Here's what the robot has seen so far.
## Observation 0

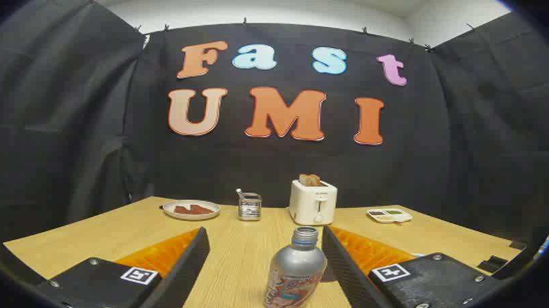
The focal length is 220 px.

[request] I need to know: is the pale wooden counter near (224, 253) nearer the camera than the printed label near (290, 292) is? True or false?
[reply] false
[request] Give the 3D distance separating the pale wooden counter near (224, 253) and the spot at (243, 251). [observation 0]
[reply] The Euclidean distance from the pale wooden counter near (224, 253) to the spot at (243, 251) measures 4.2 centimeters.
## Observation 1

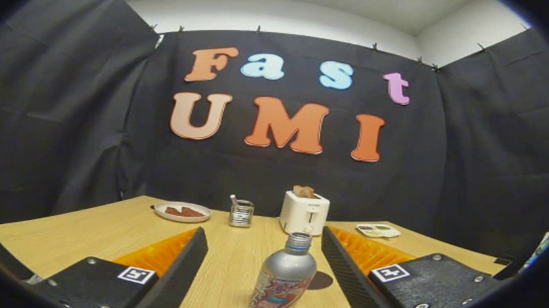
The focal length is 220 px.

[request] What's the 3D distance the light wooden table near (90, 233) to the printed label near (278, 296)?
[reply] A string stretched from the light wooden table near (90, 233) to the printed label near (278, 296) would measure 44.1 centimeters.
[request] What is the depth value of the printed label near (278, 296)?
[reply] In this image, the depth of the printed label near (278, 296) is roughly 21.7 centimeters.
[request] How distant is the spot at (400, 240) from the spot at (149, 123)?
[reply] The estimated distance from the spot at (400, 240) to the spot at (149, 123) is 124.9 centimeters.
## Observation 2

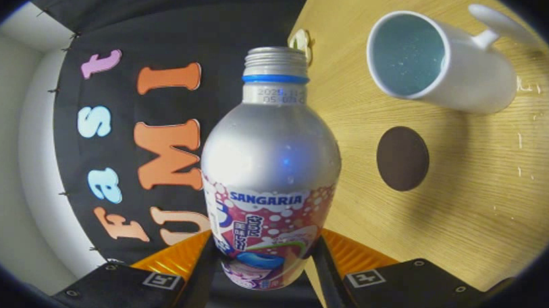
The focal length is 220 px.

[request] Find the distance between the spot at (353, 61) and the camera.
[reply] The estimated depth of the spot at (353, 61) from the camera is 28.7 centimeters.
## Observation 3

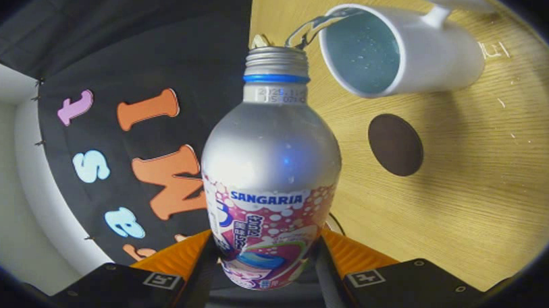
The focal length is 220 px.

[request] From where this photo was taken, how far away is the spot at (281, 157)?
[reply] In this image, the depth of the spot at (281, 157) is roughly 8.0 centimeters.
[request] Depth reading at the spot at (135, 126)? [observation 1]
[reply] The spot at (135, 126) appears at a camera distance of 95.4 centimeters.
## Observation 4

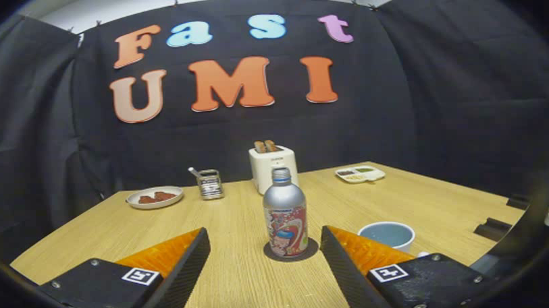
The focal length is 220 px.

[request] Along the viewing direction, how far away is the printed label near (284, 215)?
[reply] Relative to the camera, the printed label near (284, 215) sits at a depth of 30.9 centimeters.
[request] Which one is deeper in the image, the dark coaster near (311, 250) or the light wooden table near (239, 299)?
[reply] Of the light wooden table near (239, 299) and the dark coaster near (311, 250), the camera is farther from the dark coaster.
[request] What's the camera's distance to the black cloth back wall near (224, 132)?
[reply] The black cloth back wall near (224, 132) is at a depth of 90.9 centimeters.
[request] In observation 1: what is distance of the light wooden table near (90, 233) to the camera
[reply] From where the picture was taken, the light wooden table near (90, 233) is about 34.0 centimeters away.
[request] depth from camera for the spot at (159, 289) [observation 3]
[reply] The distance between the camera and the spot at (159, 289) comes out to 6.1 centimeters.
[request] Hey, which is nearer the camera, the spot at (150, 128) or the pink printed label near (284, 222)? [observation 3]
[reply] Between the spot at (150, 128) and the pink printed label near (284, 222), the one more in the foreground is the pink printed label near (284, 222).
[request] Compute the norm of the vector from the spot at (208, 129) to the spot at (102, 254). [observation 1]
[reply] From the spot at (208, 129) to the spot at (102, 254) it is 78.1 centimeters.
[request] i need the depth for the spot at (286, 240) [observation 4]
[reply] The depth at the spot at (286, 240) is 31.9 centimeters.
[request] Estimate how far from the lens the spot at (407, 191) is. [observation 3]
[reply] The range from the camera to the spot at (407, 191) is 22.1 centimeters.
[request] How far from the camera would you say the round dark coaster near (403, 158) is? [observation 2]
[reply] From where the picture was taken, the round dark coaster near (403, 158) is about 20.9 centimeters away.
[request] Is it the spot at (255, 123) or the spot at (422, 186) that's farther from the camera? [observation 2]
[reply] Between the spot at (422, 186) and the spot at (255, 123), the one that lies farther from the camera is the spot at (422, 186).
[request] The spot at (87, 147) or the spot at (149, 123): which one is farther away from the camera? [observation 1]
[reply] Of the spot at (87, 147) and the spot at (149, 123), the more distant from the viewpoint is the spot at (149, 123).
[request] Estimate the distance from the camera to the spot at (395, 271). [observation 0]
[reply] The spot at (395, 271) lies at roughly 6.9 centimeters from the camera.
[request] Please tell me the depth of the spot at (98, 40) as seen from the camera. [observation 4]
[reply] From the lens, the spot at (98, 40) is about 70.8 centimeters away.
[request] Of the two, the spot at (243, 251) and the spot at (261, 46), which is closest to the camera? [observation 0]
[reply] Between the spot at (243, 251) and the spot at (261, 46), the one closer to the camera is the spot at (243, 251).
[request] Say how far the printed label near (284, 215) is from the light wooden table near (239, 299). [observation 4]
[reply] The segment joining the printed label near (284, 215) and the light wooden table near (239, 299) has a length of 15.7 centimeters.
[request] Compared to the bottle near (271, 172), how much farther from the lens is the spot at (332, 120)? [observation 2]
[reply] The depth of the spot at (332, 120) minus the depth of the bottle near (271, 172) comes out to 31.3 centimeters.
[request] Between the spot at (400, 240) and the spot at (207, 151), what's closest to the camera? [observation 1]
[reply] Between the spot at (207, 151) and the spot at (400, 240), the nearer to the camera turns out to be the spot at (400, 240).
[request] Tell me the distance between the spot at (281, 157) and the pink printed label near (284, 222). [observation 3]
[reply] The spot at (281, 157) and the pink printed label near (284, 222) are 3.3 centimeters apart.
